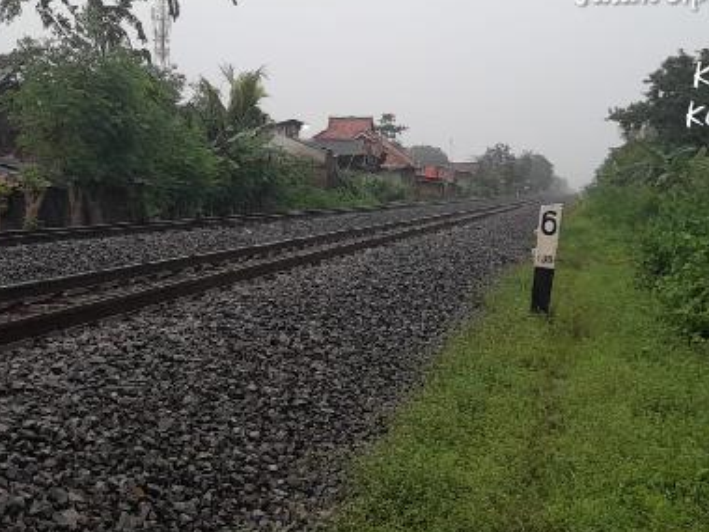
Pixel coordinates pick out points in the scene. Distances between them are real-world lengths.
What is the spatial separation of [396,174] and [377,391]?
54.9 metres

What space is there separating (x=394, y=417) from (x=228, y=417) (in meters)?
1.28

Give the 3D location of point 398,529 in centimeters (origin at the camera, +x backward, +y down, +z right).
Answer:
(-405, 137, 23)

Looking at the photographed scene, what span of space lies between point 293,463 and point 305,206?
2805 cm

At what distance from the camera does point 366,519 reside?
4141 mm

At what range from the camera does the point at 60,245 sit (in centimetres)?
1189

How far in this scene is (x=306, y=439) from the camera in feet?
16.6

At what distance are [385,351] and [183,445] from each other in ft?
9.73

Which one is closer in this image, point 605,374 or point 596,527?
point 596,527

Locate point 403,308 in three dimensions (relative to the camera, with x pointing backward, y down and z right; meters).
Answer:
(-8.95, 0.50, 0.58)

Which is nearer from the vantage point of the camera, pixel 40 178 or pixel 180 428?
pixel 180 428

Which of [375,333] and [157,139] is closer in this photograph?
[375,333]

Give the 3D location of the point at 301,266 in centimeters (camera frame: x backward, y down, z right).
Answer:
(-1104, 0, -77)

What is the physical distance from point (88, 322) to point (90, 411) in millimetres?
2345

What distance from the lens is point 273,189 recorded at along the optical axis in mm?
29482

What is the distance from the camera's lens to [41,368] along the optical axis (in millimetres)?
5053

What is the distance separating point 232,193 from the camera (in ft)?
89.3

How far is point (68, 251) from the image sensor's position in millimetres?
11339

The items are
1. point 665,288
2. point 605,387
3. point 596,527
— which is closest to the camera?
point 596,527

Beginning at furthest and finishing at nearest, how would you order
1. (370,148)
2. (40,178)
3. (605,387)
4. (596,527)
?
1. (370,148)
2. (40,178)
3. (605,387)
4. (596,527)

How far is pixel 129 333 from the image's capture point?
6.19 meters

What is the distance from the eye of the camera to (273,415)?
523 cm

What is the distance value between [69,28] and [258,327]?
18149mm
